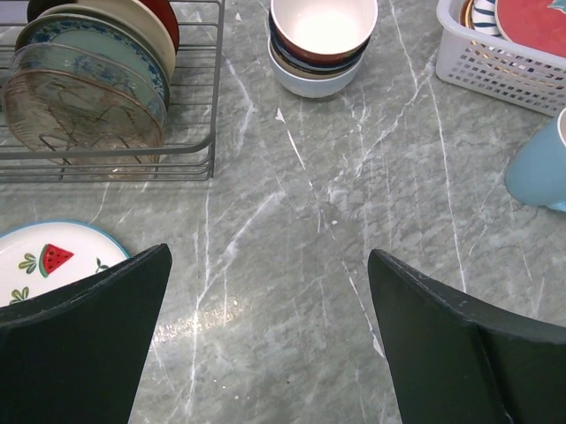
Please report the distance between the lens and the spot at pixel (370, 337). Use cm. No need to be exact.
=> 35
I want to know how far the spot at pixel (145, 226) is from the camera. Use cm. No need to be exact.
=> 39
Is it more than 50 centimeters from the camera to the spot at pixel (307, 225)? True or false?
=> false
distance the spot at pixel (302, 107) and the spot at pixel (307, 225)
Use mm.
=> 168
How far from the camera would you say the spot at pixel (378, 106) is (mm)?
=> 464
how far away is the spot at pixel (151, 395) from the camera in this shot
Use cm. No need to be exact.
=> 33
